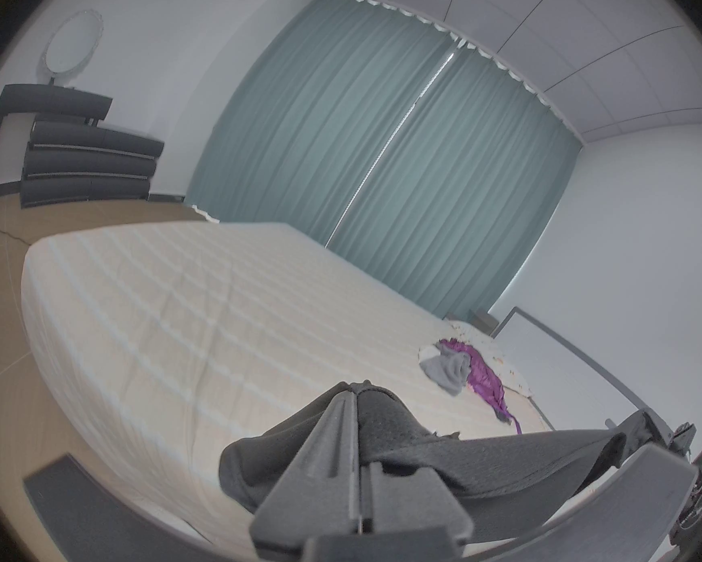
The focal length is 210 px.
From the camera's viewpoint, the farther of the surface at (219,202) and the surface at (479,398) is the surface at (219,202).
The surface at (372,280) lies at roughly 146 cm from the camera.
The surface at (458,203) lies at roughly 163 cm from the camera.
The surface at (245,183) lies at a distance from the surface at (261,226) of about 97 cm.
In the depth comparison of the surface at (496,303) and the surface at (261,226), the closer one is the surface at (261,226).
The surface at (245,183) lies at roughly 175 cm from the camera.
